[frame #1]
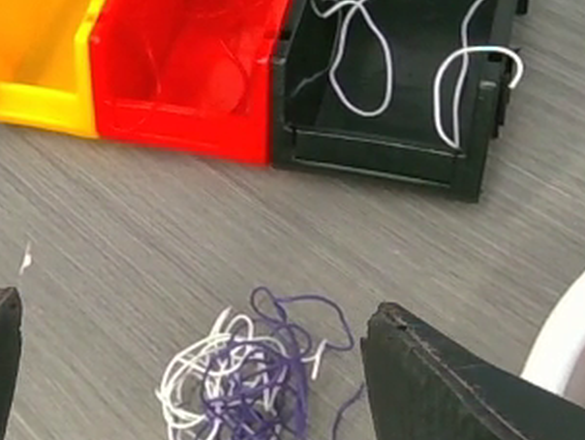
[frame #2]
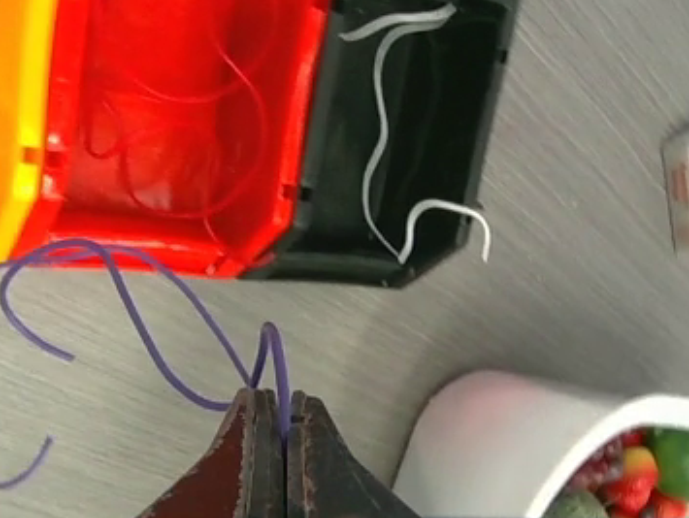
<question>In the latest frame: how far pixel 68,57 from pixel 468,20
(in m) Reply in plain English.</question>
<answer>I get 0.234 m.</answer>
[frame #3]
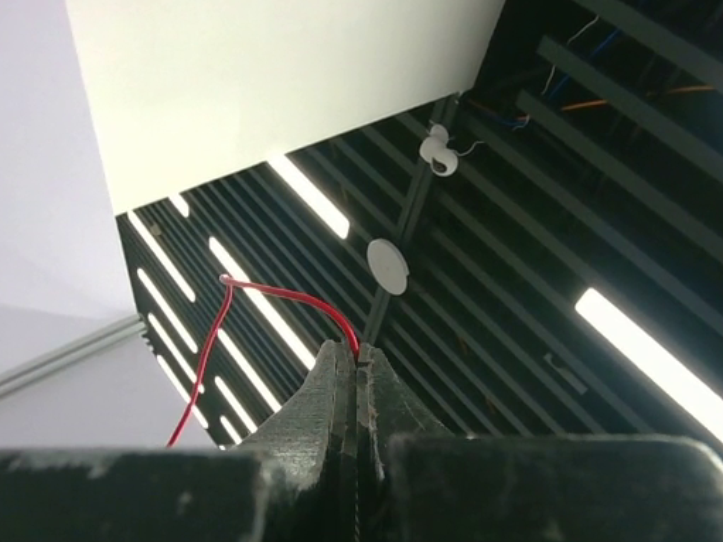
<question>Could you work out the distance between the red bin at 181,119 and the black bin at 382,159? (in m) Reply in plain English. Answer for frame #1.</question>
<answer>0.124 m</answer>
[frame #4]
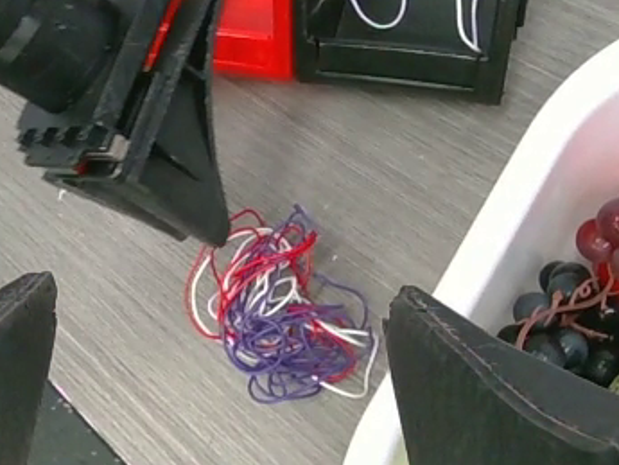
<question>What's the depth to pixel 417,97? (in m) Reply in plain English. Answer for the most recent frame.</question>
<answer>It's 0.433 m away.</answer>
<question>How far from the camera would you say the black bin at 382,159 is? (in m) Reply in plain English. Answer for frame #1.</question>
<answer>The depth is 0.425 m.</answer>
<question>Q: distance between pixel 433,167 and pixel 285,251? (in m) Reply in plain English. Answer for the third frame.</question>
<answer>My estimate is 1.403 m.</answer>
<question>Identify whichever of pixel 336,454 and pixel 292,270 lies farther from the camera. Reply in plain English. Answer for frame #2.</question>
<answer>pixel 292,270</answer>
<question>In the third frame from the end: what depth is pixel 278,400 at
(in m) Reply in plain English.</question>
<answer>0.135 m from the camera.</answer>
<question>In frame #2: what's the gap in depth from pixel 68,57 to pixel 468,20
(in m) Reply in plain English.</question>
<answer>by 0.141 m</answer>
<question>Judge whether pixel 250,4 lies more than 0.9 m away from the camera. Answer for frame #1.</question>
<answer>Nope.</answer>
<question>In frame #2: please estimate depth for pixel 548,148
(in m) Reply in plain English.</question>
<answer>I'd say 0.579 m.</answer>
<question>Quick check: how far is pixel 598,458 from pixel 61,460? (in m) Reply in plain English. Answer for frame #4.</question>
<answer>Somewhere around 0.409 m.</answer>
